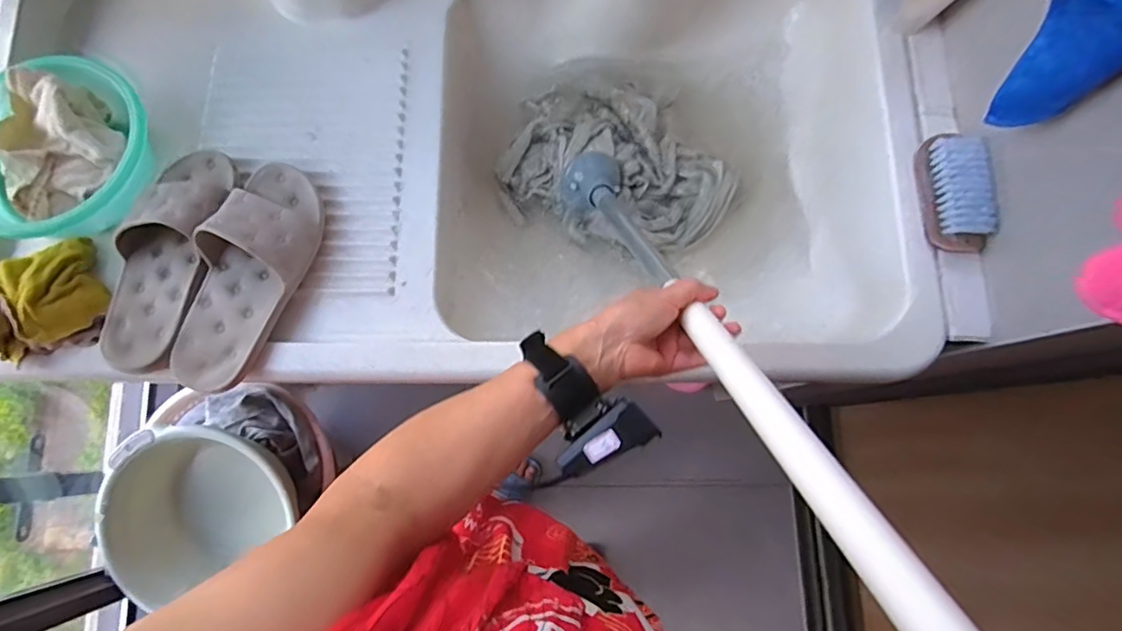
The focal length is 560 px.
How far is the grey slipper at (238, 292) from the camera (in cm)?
60.0
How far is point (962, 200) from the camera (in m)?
0.555
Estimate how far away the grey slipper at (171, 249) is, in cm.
61.4
